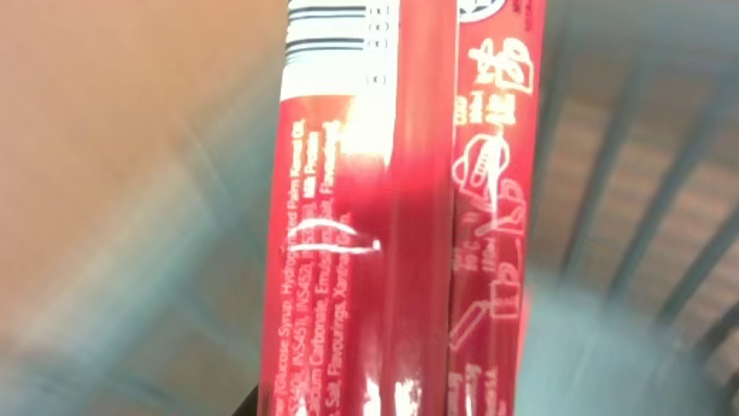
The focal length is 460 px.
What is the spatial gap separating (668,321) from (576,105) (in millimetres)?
181

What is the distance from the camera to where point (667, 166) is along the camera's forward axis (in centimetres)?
24.5

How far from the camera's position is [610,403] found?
343 millimetres

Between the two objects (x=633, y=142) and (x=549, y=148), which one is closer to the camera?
(x=633, y=142)

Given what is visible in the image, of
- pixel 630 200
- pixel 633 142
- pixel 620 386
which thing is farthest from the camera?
pixel 620 386

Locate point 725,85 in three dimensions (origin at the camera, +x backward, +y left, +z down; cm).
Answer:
(-20.4, -15.6, -5.3)

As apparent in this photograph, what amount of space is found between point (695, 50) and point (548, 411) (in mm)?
267

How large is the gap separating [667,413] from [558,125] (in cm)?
23.1

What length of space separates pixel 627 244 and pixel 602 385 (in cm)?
12.5

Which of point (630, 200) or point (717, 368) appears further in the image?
point (717, 368)

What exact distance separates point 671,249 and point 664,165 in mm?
63

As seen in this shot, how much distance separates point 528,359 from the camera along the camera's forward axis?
0.374 m

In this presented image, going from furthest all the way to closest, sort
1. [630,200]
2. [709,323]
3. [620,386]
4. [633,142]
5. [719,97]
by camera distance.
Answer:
[620,386] > [709,323] > [630,200] > [633,142] > [719,97]

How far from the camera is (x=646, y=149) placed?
9.69 inches

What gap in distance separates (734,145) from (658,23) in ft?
0.226

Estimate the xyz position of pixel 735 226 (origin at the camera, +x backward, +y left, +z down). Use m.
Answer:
(-0.245, -0.193, 0.010)

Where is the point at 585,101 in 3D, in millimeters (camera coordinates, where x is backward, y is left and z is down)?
(-249, -115, -57)

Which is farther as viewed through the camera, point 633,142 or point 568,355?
point 568,355

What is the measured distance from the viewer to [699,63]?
0.670 feet

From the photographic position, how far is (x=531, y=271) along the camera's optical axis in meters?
0.381

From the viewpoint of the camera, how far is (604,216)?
0.960ft

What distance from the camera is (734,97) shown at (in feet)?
0.672

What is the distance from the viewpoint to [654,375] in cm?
34.7
